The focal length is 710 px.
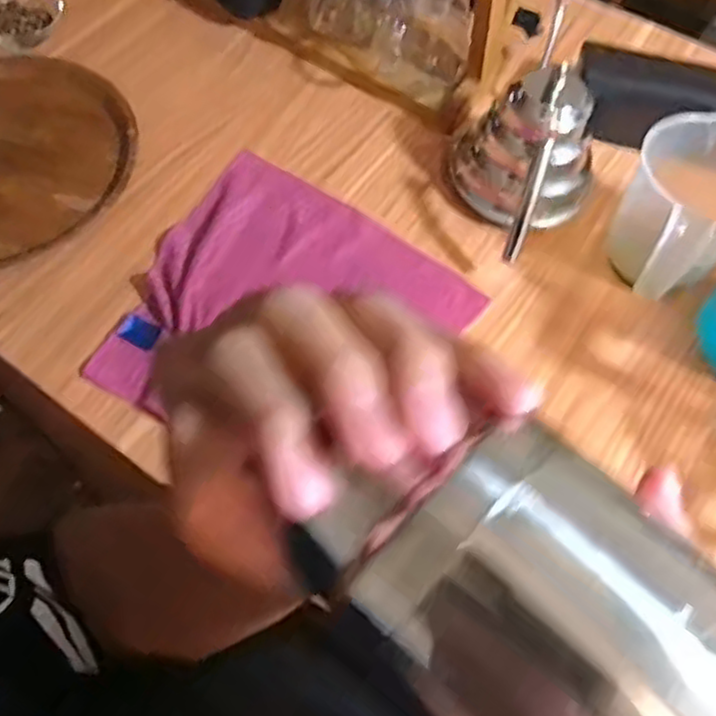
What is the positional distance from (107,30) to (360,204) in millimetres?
415

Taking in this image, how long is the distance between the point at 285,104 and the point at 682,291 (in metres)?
0.460

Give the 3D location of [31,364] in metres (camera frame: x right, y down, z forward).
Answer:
(-0.300, 0.004, 0.639)

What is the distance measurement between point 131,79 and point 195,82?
0.077 meters

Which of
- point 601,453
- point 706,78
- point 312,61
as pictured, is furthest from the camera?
point 312,61

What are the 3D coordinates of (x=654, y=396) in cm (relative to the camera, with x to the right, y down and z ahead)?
(26.1, 3.1, 65.6)

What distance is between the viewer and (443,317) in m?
0.672

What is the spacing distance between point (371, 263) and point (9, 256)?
1.186 ft

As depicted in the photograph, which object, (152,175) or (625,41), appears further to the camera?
(625,41)

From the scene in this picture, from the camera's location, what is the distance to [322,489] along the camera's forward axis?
175 mm

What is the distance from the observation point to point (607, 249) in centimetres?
72.0

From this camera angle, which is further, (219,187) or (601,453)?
(219,187)

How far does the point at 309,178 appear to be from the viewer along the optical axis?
745mm

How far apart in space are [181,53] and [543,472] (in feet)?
2.585

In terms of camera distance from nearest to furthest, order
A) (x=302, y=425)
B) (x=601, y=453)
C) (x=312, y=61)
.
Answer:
(x=302, y=425) → (x=601, y=453) → (x=312, y=61)

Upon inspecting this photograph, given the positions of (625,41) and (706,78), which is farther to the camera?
(625,41)

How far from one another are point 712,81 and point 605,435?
14.83 inches

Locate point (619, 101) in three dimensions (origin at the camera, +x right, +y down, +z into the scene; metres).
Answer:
(0.277, -0.274, 0.751)

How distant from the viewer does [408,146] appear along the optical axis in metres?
0.767

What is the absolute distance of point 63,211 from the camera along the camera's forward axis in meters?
0.693

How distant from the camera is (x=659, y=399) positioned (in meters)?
0.655

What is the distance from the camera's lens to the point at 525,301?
2.257ft

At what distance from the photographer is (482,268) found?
0.701 m
